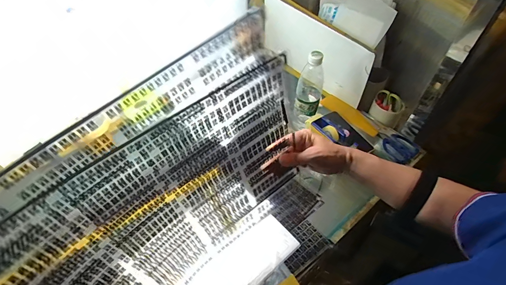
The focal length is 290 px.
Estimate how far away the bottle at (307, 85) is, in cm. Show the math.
Edges: (314, 50), (303, 127)
Actual size ≈ 19.6 cm
Size in pixels = √((314 − 303)² + (127 − 50)²) = 78 px
Depth = focal length × actual size ÷ size in pixels = 290 × 19.6 ÷ 78 = 72.9 cm
